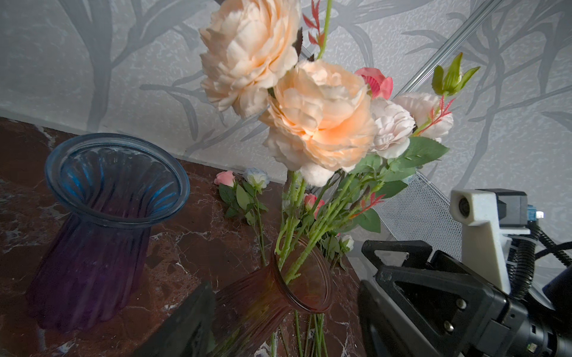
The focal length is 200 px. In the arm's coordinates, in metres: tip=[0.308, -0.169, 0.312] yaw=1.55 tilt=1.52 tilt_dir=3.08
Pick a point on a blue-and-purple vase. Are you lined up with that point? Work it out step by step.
Blue-and-purple vase: at (107, 216)
Going straight down, the gripper lands: below the image
Gap right in the image ≈ -0.101 m
Gap up in the image ≈ 0.062 m
Image right, in the arm's axes = (cos(yaw), sin(yaw)) = (cos(1.55), sin(1.55)) = (0.021, 1.000)
Image up, in the arm's axes = (-sin(yaw), cos(yaw)) = (-1.000, 0.021)
Move = gap right · image right + gap up · image up = -0.101 · (0.021, 1.000) + 0.062 · (-1.000, 0.021) = (-0.064, -0.100) m
Goal = tip + move = (0.308, -0.169) + (-0.064, -0.100) = (0.244, -0.269) m
Length of the move = √((-0.064)² + (-0.100)²) = 0.119 m
Lined up (within 0.02 m)? 0.119 ≥ 0.02, so no
